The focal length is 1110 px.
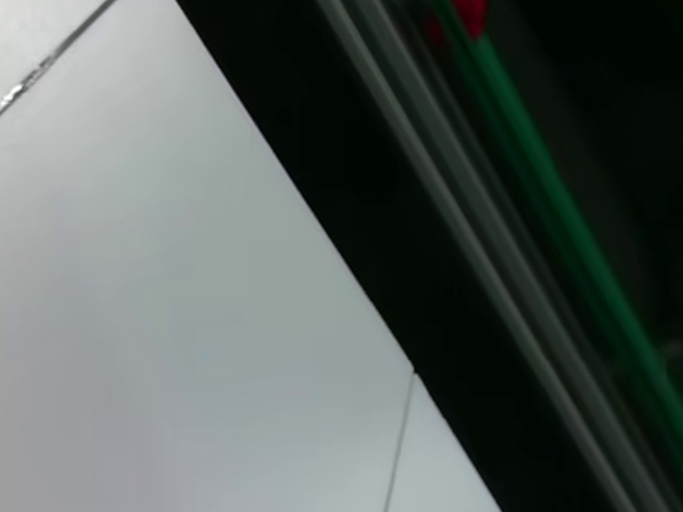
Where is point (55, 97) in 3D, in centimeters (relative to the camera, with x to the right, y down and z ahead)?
(-16.7, -9.3, 64.9)

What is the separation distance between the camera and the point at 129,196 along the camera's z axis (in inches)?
26.73

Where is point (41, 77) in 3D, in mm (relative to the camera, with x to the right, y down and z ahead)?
(-174, -104, 644)

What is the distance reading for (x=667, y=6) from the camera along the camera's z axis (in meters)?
2.73

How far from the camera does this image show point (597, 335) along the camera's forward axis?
288.0 cm

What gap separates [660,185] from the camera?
299.6cm

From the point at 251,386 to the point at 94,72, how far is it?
22.3cm

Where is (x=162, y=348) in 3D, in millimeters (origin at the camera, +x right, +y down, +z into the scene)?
(-104, 54, 643)

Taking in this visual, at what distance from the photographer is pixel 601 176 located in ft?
9.92

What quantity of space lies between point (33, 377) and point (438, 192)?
6.299 feet

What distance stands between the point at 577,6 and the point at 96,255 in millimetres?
2338

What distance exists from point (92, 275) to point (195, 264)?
112 mm

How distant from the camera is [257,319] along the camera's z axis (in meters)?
0.76

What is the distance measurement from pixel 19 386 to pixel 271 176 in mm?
378

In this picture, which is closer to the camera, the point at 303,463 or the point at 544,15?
the point at 303,463

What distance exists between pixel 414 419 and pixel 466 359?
1.86 meters

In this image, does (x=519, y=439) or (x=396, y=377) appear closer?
(x=396, y=377)

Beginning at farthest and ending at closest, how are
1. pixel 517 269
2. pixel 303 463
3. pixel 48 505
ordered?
pixel 517 269
pixel 303 463
pixel 48 505

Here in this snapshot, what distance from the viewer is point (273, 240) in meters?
0.83

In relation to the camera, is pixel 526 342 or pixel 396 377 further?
pixel 526 342

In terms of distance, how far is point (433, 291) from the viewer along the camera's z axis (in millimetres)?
2678

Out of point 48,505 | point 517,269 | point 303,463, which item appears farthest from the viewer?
point 517,269

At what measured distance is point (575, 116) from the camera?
2954 millimetres
